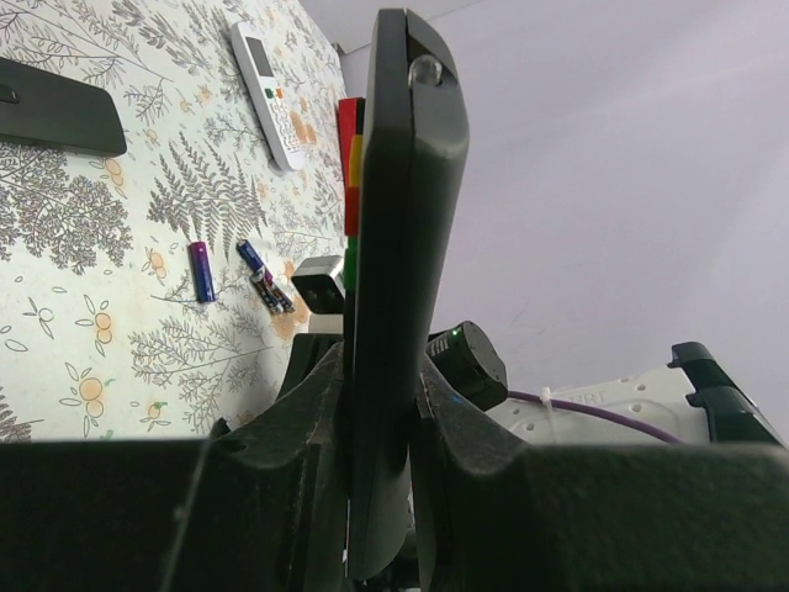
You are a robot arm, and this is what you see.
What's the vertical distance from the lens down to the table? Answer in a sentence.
The camera is at 210 millimetres.
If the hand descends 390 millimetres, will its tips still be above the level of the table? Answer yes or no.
No.
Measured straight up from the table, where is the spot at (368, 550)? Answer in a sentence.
Its height is 166 millimetres.
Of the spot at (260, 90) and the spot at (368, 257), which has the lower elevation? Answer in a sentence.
It's the spot at (260, 90).
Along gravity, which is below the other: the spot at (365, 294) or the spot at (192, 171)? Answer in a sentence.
The spot at (192, 171) is lower.
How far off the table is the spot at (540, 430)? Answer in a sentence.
It's 200 millimetres up.
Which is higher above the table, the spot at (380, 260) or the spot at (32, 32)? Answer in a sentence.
The spot at (380, 260) is higher.
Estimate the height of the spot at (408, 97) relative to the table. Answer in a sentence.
It's 202 millimetres up.
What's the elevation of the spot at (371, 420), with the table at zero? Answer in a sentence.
Its height is 179 millimetres.
